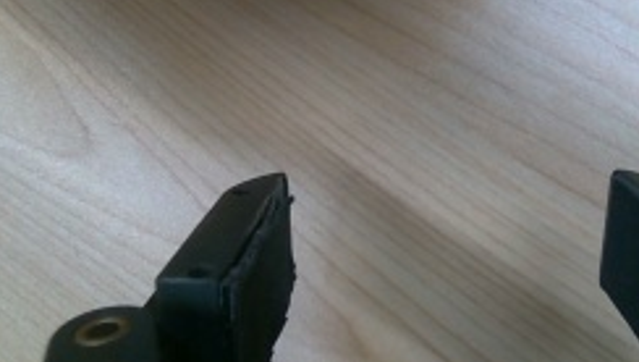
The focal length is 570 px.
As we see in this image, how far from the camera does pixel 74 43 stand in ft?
0.478

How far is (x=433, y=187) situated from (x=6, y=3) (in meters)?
0.114

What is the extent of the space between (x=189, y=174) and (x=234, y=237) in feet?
0.200

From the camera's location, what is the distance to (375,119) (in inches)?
5.04

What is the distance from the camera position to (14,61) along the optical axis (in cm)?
14.8

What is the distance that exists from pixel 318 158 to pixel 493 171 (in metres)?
0.039

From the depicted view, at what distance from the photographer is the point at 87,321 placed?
7.2 centimetres

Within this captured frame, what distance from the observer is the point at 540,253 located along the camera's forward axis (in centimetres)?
11.8

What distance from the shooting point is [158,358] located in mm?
65

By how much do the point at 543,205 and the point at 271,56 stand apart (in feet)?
0.232

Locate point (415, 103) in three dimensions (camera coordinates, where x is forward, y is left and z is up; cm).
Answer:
(12.7, -2.2, 1.7)

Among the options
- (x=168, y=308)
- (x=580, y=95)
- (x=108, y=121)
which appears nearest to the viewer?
(x=168, y=308)

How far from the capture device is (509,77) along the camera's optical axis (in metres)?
0.122

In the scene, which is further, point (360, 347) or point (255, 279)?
point (360, 347)

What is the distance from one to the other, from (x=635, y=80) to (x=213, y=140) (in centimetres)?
9.6

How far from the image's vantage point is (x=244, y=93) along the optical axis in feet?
0.444

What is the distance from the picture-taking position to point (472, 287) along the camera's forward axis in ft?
0.394

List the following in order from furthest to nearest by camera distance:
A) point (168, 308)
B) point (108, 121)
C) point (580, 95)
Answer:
point (108, 121)
point (580, 95)
point (168, 308)

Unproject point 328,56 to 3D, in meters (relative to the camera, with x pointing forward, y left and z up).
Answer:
(0.132, -0.002, 0.029)

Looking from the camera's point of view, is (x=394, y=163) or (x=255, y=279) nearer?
(x=255, y=279)

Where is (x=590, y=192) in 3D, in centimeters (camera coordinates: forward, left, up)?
(11.6, -5.9, -0.3)

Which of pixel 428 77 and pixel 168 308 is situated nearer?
pixel 168 308

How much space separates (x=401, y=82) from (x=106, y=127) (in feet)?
0.231
